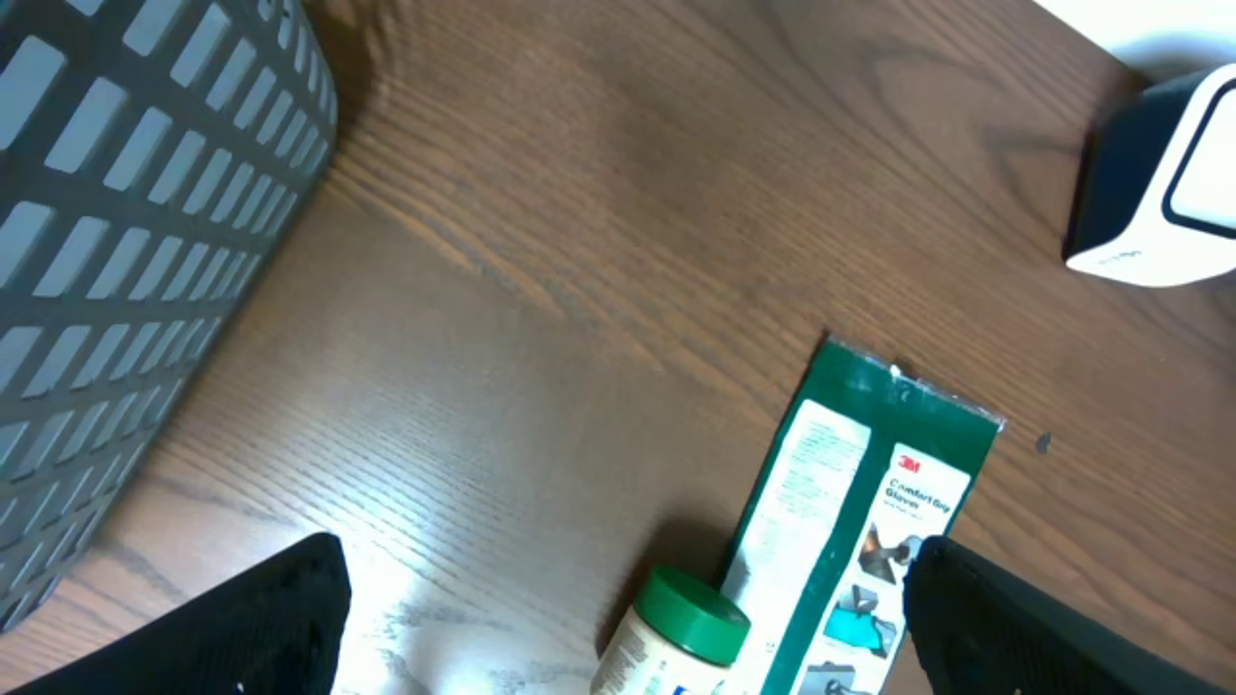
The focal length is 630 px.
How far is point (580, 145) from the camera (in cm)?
38.9
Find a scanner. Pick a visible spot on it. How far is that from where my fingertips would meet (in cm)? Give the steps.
Where the fingertips would meet: pixel (615, 570), depth ≈ 9.5 cm
Scanner: pixel (1165, 170), depth ≈ 36.8 cm
Ahead = object depth - fingertip depth = 36.8 - 9.5 = 27.3 cm
Right of the fingertips ≈ 32.3 cm
Down from the fingertips ≈ -13.9 cm
Distance = sqrt(ahead^2 + right^2 + down^2) = sqrt(27.3^2 + 32.3^2 + (-13.9)^2) = 44.5 cm
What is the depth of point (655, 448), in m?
0.397
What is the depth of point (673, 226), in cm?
39.8
